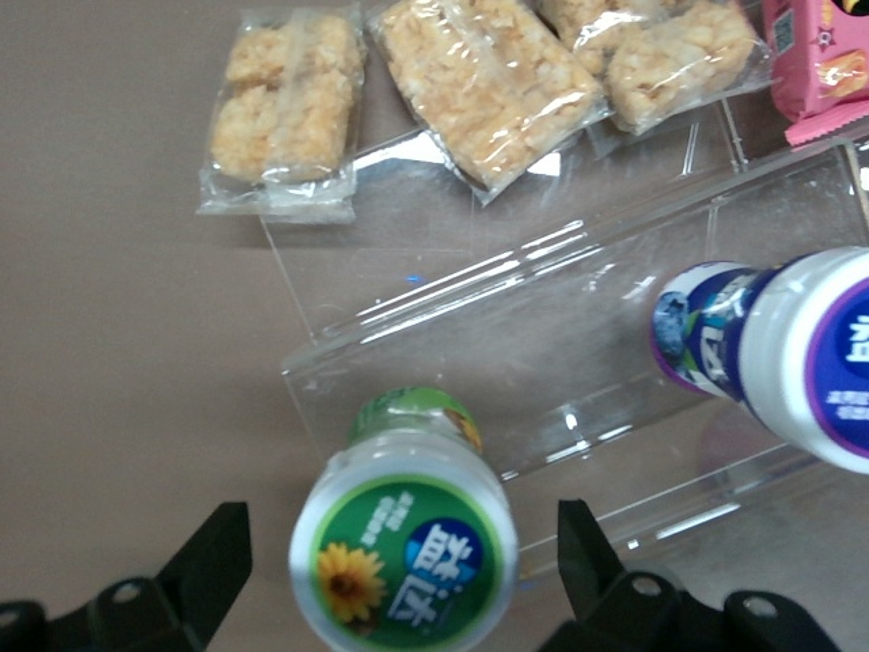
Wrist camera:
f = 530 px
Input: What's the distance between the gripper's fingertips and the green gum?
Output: 3.5 cm
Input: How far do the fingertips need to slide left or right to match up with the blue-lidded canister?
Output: 9.6 cm right
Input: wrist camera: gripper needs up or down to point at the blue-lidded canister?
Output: up
